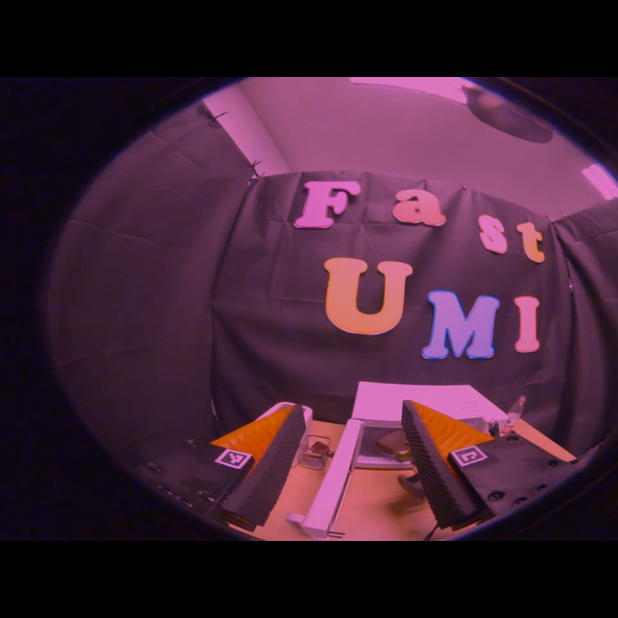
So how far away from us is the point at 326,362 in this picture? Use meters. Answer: Around 0.76 m
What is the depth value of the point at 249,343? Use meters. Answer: Around 0.82 m
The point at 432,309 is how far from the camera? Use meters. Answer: Around 0.70 m
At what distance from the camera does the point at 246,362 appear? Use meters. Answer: Around 0.84 m
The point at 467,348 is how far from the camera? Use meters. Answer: Around 0.65 m
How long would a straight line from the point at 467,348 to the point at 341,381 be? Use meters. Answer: Around 0.55 m
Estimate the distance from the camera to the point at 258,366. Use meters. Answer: Around 0.82 m
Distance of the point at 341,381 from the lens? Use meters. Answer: Around 0.74 m
